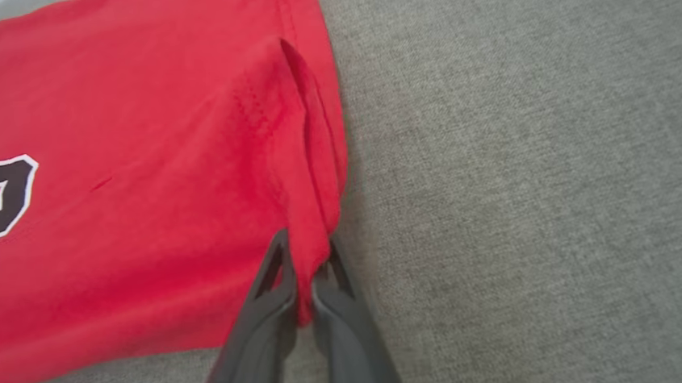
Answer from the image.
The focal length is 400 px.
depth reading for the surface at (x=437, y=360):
10.2 centimetres.
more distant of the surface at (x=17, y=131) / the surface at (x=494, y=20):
The surface at (x=17, y=131).
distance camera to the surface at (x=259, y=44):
14.4 centimetres.
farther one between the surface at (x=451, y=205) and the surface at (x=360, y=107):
The surface at (x=360, y=107).
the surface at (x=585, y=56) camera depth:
12.7 centimetres.
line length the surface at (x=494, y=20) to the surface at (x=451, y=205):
7.2 centimetres.
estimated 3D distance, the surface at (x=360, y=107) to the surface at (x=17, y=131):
16.3 centimetres.
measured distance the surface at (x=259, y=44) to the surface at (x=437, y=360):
11.9 centimetres.
